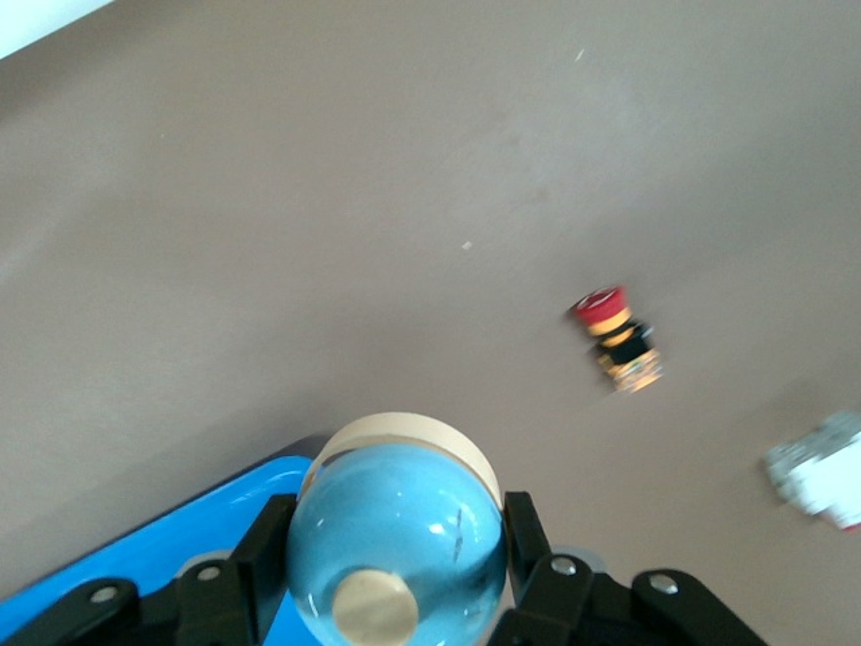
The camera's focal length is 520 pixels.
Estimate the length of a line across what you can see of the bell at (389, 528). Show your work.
Physical span ≈ 5.4 cm
Opposite edges: (289, 528), (503, 528)
Apparent span = 503 − 289 = 214 px
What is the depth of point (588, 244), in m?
0.414
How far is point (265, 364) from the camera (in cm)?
42.1
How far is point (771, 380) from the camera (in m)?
0.430
